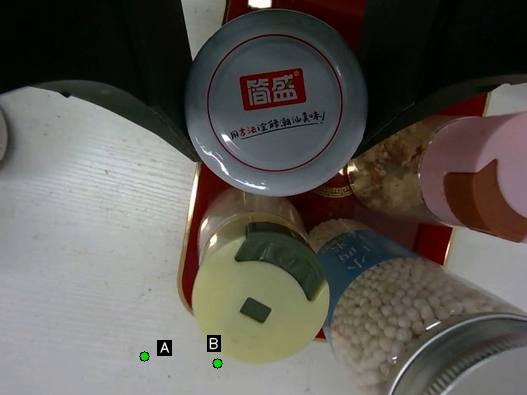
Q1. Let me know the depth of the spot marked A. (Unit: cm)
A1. 22.3 centimeters

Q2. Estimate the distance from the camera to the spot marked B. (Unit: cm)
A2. 22.7 centimeters

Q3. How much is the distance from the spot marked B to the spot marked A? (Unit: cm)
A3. 5.1 centimeters

